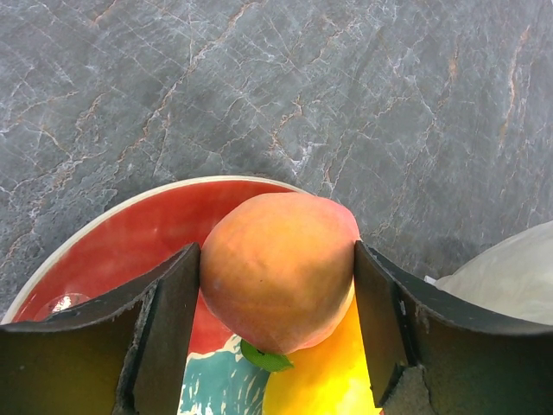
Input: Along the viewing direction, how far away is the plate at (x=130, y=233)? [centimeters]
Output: 15.2
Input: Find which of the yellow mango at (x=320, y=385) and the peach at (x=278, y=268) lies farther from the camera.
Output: yellow mango
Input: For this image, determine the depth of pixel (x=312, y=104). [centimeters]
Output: 23.7
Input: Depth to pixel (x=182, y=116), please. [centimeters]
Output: 19.1
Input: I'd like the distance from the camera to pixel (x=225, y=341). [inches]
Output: 7.3
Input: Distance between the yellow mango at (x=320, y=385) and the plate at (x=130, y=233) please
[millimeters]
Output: 111
